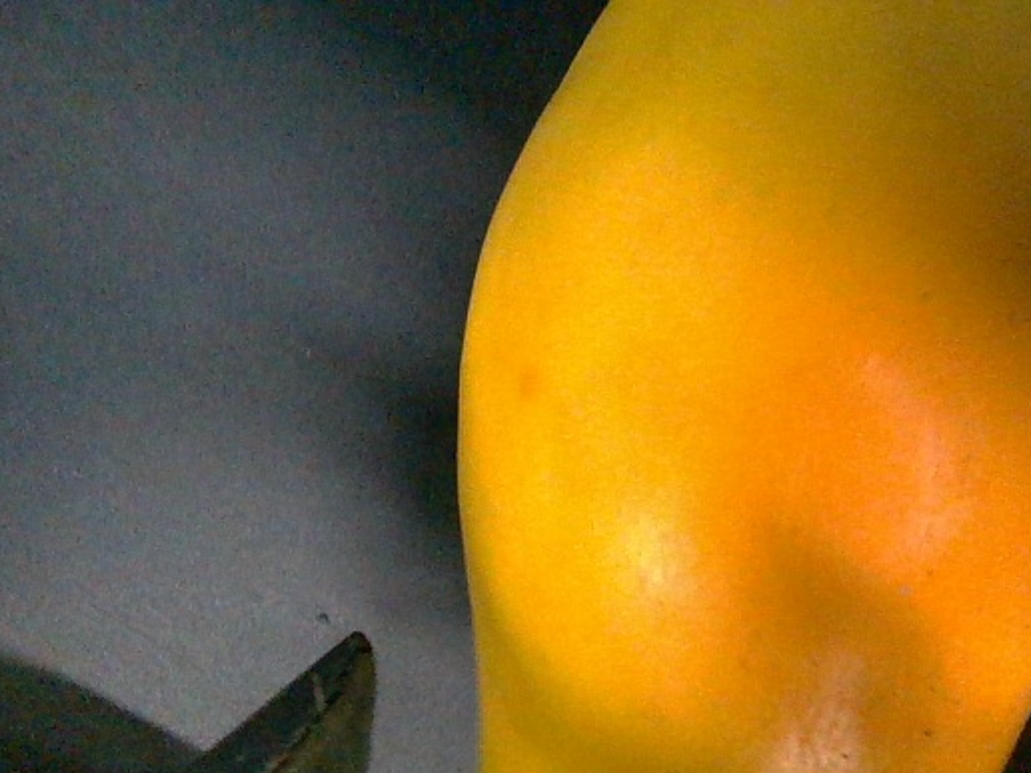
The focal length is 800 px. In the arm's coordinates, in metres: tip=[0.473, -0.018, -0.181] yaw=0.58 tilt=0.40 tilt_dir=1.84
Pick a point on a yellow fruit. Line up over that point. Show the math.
Yellow fruit: pixel (798, 340)
Going straight down, the gripper lands at: (664, 667)
Offset right in the image ≈ 0.001 m
Offset up in the image ≈ 0.039 m
Image right, in the arm's axes = (cos(yaw), sin(yaw)) = (cos(0.58), sin(0.58)) = (0.836, 0.548)
Image up, in the arm's axes = (-sin(yaw), cos(yaw)) = (-0.548, 0.836)
Move = offset right × image right + offset up × image up = 0.001 × (0.836, 0.548) + 0.039 × (-0.548, 0.836) = (-0.021, 0.033) m
Goal = tip + move = (0.473, -0.018) + (-0.021, 0.033) = (0.452, 0.015) m
Distance to move = √((-0.021)² + 0.033²) = 0.039 m
Already lined up (within 0.02 m)? 0.039 ≥ 0.02, so no
